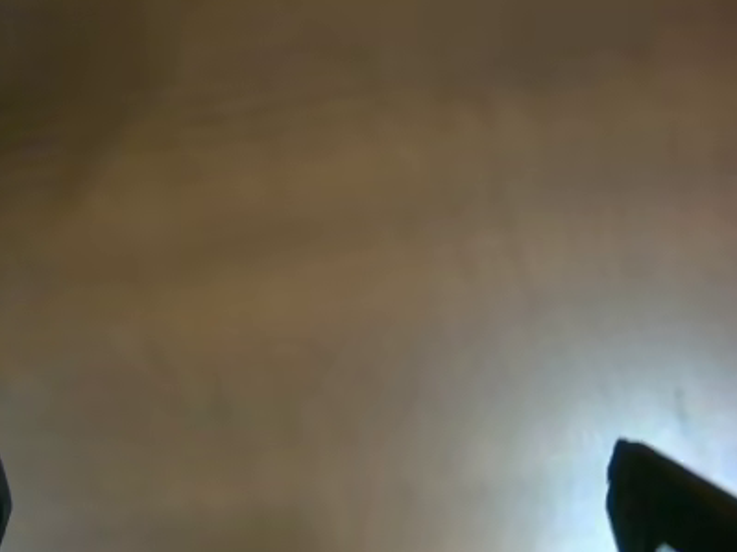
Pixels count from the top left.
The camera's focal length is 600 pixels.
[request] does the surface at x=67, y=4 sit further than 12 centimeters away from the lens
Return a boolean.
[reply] True
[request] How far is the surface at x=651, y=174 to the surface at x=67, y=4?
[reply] 29.5 centimeters.
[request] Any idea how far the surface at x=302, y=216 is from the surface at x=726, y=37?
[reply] 21.7 centimeters.
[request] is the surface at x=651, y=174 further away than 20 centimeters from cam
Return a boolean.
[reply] True
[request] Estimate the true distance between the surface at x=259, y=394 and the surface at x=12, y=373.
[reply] 12.6 centimeters.
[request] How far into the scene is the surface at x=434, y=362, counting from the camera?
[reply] 30.0 centimeters.
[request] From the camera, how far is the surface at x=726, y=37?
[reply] 30.0 centimeters.
